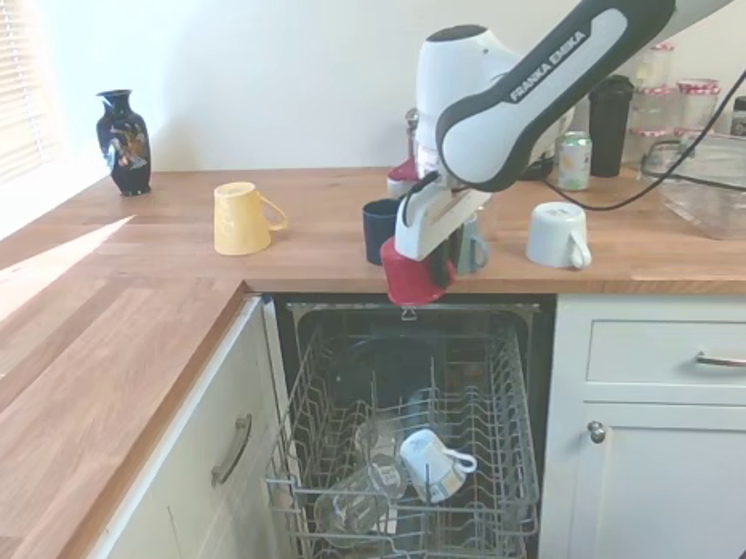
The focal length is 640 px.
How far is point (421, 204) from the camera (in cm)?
75.0
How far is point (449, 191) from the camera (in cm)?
78.2
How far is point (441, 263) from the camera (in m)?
0.871
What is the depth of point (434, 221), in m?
0.778
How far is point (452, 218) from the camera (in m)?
0.814
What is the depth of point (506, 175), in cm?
62.3
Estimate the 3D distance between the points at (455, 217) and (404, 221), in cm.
9.1
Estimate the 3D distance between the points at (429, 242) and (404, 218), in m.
0.054
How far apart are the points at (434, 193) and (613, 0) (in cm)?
30.9
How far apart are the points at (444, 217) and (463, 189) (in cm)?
4.1
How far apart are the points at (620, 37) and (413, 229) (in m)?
0.319
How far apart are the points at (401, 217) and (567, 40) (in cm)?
29.3
